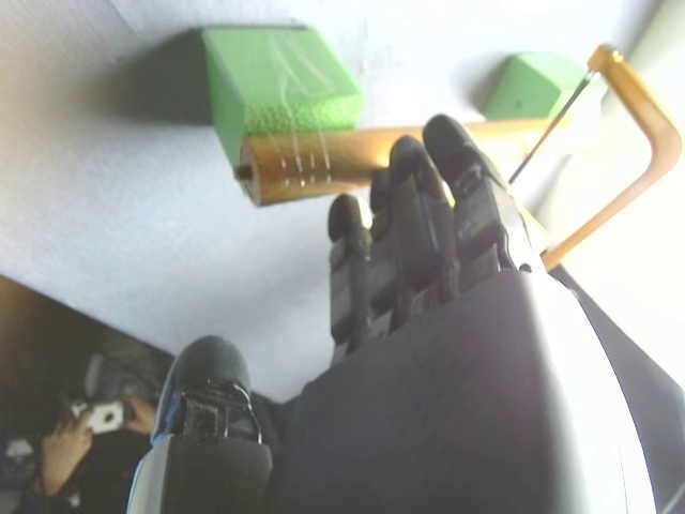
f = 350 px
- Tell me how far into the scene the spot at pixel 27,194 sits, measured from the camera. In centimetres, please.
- Its depth is about 20.0 centimetres.
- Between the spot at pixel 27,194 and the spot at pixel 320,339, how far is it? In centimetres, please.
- roughly 38.7 centimetres
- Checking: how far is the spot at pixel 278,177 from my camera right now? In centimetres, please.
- Looks like 12.3 centimetres.
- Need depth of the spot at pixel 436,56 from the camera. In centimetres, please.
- Maybe 26.4 centimetres.
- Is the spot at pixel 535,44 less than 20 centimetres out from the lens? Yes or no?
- no
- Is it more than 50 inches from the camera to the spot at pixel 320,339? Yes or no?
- no
